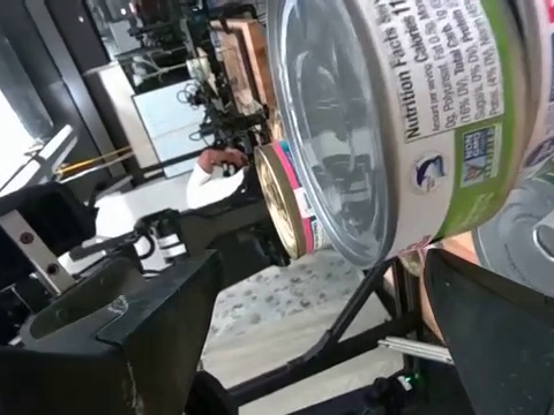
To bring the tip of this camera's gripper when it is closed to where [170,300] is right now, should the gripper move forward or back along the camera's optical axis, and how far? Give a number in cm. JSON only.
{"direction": "back", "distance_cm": 3.5}

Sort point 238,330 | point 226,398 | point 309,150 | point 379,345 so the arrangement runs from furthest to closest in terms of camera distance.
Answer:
point 238,330, point 379,345, point 226,398, point 309,150

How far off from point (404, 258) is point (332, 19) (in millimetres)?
624

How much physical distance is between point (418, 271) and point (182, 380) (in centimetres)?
60.6

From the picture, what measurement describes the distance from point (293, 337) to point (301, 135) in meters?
3.239

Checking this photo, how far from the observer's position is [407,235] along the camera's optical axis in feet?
0.290

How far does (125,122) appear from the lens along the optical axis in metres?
3.909

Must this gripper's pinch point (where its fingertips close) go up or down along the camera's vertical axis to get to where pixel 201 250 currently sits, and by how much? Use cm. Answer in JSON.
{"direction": "down", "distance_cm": 4.8}

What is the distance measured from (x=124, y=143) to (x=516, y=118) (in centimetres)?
432.1

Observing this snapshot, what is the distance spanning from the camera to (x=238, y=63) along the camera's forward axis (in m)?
1.808

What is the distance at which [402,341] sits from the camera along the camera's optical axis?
2.450 feet

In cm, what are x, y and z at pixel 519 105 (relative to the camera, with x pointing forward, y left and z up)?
(7.3, -4.9, 2.1)

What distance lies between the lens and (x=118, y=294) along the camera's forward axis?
20.3 cm

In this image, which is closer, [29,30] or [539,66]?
[539,66]

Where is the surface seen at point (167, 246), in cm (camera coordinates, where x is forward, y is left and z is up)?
(55.6, 15.9, -5.6)

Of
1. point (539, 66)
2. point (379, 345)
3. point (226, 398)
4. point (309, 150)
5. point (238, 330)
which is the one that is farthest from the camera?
point (238, 330)

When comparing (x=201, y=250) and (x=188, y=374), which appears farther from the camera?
(x=201, y=250)

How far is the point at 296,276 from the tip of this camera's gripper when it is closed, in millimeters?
3884

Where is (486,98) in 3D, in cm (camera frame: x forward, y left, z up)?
(7.1, -4.1, 2.1)

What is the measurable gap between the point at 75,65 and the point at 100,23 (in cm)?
49.7

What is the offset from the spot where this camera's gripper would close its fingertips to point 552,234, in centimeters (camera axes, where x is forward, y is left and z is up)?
(5.0, -10.6, 0.6)

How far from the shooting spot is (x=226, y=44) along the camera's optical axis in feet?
6.326

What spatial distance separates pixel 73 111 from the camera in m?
3.893

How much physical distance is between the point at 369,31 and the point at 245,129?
1.618 metres

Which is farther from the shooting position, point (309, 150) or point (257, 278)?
point (257, 278)

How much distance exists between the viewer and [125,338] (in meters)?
0.060

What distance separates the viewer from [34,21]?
3577mm
